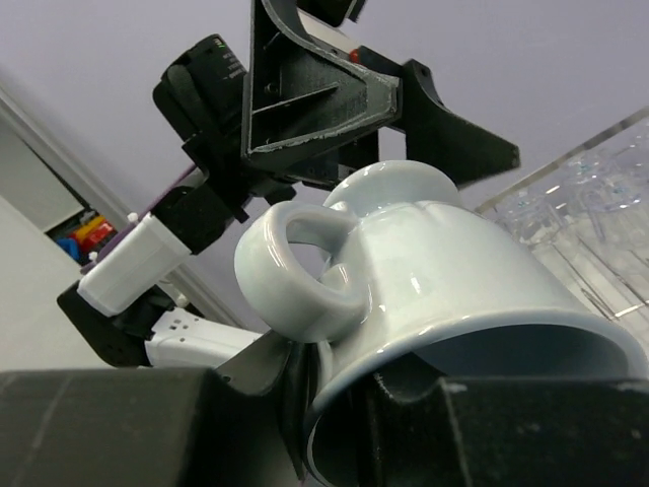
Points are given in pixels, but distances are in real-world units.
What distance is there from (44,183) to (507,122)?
9.656ft

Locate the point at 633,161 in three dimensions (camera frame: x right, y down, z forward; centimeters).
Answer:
(35.4, -10.3, 46.4)

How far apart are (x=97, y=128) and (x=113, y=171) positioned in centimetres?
7.5

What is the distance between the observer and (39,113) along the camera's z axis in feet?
2.142

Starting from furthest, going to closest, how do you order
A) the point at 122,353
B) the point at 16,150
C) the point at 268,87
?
the point at 16,150, the point at 122,353, the point at 268,87

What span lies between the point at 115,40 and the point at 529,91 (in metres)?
0.620

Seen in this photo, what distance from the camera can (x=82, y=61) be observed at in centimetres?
61.0

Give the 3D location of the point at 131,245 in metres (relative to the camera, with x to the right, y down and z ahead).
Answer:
(-0.203, -0.005, 0.400)

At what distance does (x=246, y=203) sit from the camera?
354 millimetres

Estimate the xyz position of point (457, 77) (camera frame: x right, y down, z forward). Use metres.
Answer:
(0.182, -0.250, 0.575)

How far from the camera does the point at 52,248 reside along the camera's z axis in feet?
7.554

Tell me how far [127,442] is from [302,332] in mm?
65

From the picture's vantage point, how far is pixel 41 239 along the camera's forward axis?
230.6cm

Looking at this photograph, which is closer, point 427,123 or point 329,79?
point 329,79

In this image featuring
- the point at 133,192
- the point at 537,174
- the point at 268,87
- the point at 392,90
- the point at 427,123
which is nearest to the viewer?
the point at 392,90

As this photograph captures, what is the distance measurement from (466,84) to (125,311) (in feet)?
1.815

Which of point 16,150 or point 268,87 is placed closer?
point 268,87

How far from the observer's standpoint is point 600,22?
20.84 inches

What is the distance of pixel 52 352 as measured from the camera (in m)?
1.766

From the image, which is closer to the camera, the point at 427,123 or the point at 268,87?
the point at 268,87

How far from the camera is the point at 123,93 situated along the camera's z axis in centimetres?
62.7

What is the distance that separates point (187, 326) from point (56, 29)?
496 mm

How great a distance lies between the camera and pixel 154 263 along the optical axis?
1.334 feet
